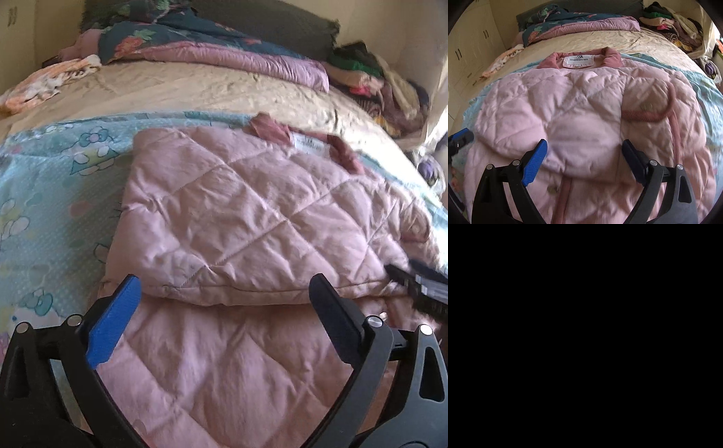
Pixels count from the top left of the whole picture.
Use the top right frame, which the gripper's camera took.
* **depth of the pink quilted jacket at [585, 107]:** 12.4 centimetres.
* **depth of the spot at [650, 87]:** 11.8 centimetres.
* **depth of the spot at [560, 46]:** 51.0 centimetres.
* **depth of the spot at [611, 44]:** 43.1 centimetres.
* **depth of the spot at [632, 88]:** 12.9 centimetres.
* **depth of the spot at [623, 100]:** 12.6 centimetres.
